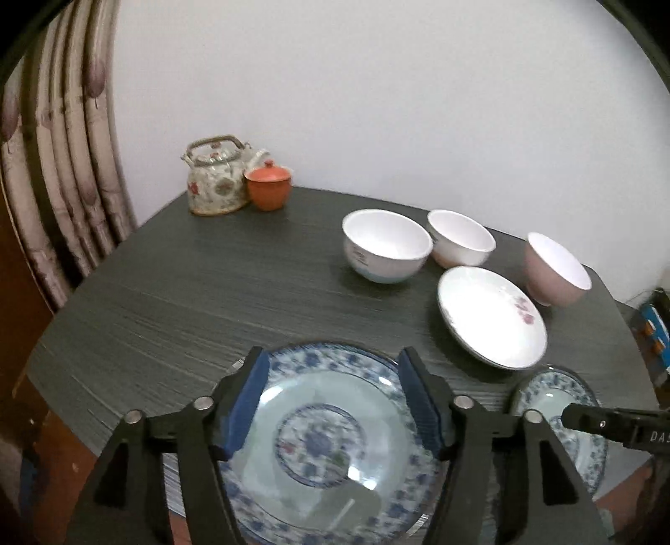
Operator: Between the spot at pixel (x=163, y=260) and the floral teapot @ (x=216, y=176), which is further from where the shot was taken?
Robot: floral teapot @ (x=216, y=176)
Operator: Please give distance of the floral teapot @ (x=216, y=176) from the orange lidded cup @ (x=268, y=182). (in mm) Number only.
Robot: 99
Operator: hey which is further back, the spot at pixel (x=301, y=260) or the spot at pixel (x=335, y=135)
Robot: spot at pixel (x=335, y=135)
